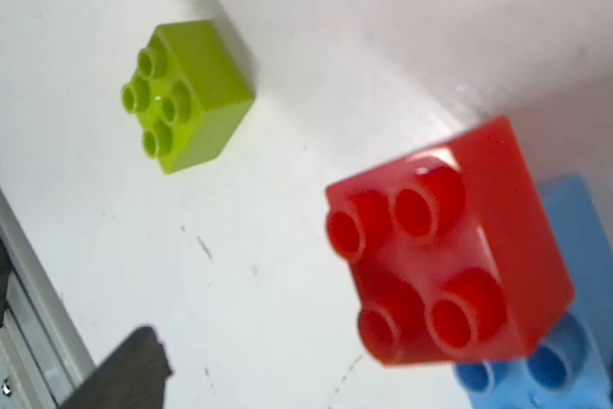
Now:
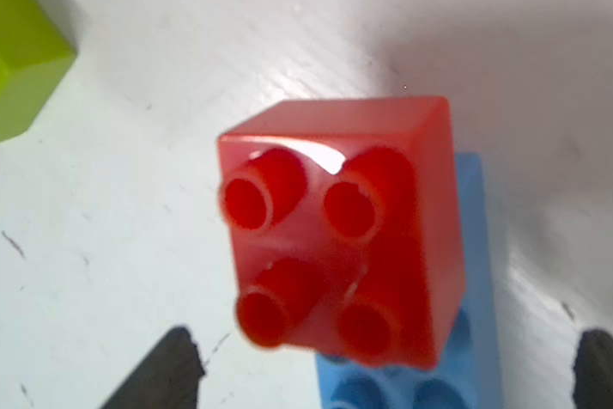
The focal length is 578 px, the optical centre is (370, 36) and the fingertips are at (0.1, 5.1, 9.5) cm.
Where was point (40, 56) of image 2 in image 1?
[228, 99]
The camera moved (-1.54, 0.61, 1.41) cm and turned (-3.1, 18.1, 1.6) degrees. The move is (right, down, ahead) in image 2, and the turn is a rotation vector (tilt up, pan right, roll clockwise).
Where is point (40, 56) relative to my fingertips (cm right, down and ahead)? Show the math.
Same point in image 1: (228, 99)
Lens distortion: small
Corrected for the turn = (228, 99) rotated by (3.1, -18.1, -1.6) degrees = (13, 81)
Disparity in x = 13 - 40 = -27 px
Pixels from centre = 13 - 370 = -357 px
Depth = (focal length * move right - pixels from centre * move ahead) / disparity = (578 * (-1.54) - (-357) * 1.41) / (-27) = (-890.12 - (-503.37)) / (-27) = -386.75 / (-27) = 14.3 cm
Right of the camera = (x - centre x) * depth / focal length = (40 - 370) * 14.3 / 578 = -8.2 cm
Down from the camera = (y - centre y) * depth / focal length = (56 - 36) * 14.3 / 578 = 0.5 cm
Offset = (right, down, depth) - fingertips = (-8.2, 0.5, 14.3) - (0.1, 5.1, 9.5) = (-8.3, -4.6, 4.8) cm
Between the fingers? no
